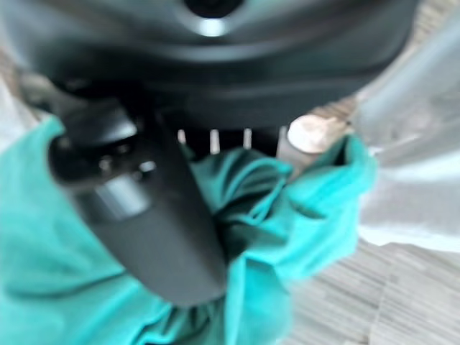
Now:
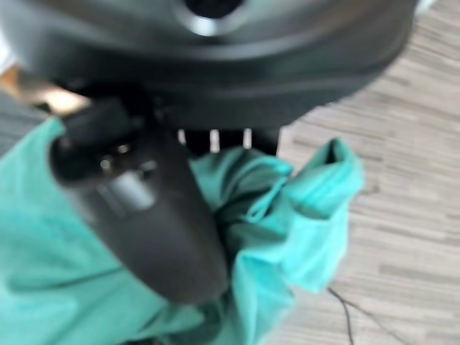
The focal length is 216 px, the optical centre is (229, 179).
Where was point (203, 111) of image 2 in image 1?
on the gripper
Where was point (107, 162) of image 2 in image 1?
on the gripper
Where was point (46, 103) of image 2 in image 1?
on the gripper
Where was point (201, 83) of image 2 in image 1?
on the gripper
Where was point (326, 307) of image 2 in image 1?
out of view
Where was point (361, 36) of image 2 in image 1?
on the gripper
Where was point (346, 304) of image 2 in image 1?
out of view
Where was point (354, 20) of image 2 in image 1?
on the gripper
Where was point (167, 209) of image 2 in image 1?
on the gripper
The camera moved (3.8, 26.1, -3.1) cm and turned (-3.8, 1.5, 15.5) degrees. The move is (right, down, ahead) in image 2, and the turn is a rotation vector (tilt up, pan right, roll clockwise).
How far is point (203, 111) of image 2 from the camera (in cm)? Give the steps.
Match in image 1: it moves with the camera, so can't triangulate
Estimated depth ≈ 6.2 cm
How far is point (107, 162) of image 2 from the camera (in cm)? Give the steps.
Match in image 1: it moves with the camera, so can't triangulate
Estimated depth ≈ 5.0 cm
